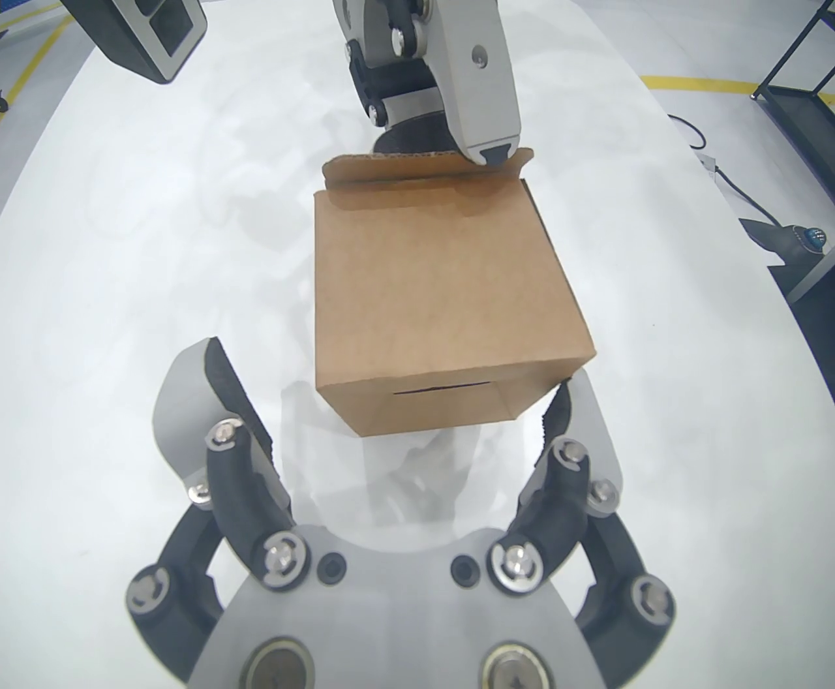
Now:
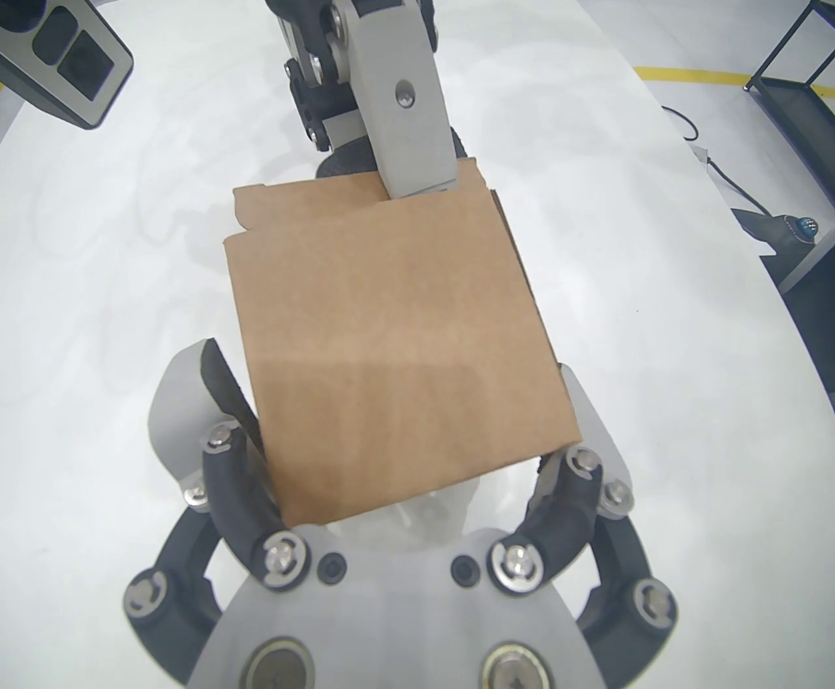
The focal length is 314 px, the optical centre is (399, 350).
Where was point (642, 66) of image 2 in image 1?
[649, 76]
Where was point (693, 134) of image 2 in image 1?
[700, 143]
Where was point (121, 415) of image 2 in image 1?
hidden
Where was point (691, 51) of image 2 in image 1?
[699, 60]
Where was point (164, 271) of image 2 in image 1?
[219, 253]
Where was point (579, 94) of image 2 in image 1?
[596, 104]
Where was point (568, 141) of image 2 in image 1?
[585, 148]
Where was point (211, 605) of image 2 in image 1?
on the gripper
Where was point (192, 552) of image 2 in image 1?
on the gripper
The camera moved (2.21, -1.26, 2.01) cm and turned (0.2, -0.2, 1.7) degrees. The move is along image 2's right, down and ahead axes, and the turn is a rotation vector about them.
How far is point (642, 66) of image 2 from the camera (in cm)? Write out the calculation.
Match in image 1: (649, 76)
Lens distortion: too large to triangulate
Depth ≈ 125.2 cm
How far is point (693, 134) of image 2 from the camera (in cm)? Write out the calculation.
Match in image 1: (700, 143)
Lens distortion: too large to triangulate
Depth ≈ 110.2 cm
